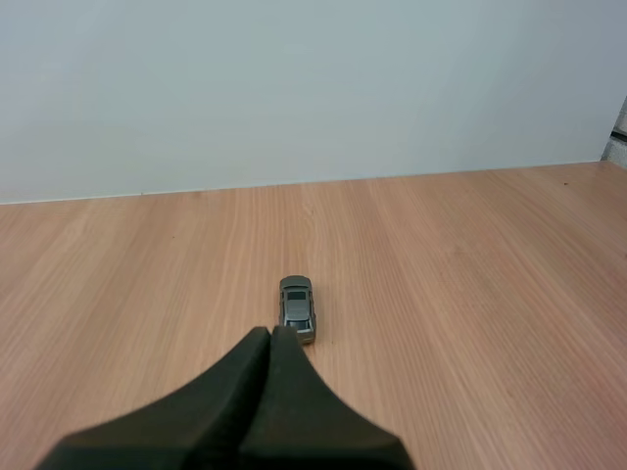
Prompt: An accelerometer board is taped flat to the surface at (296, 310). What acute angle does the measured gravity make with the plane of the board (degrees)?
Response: 87

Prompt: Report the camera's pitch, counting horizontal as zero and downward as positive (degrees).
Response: 34

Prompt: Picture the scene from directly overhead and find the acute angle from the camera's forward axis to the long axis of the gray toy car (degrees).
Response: 5

